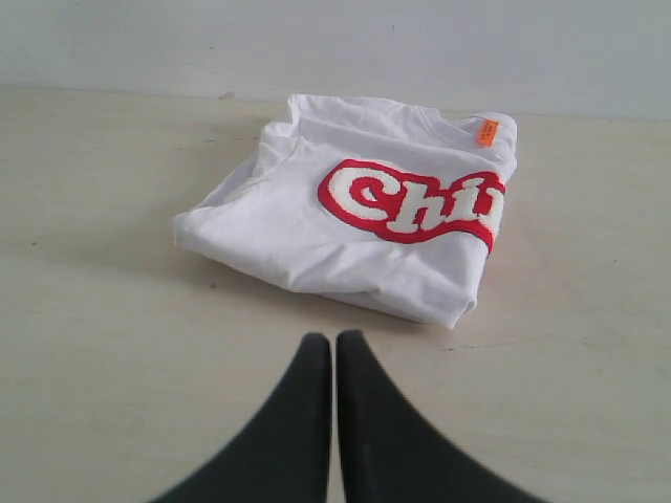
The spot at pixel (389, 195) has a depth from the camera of 0.45 metres.
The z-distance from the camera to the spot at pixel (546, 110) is 0.65 metres.
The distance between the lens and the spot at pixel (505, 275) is 0.41 metres.
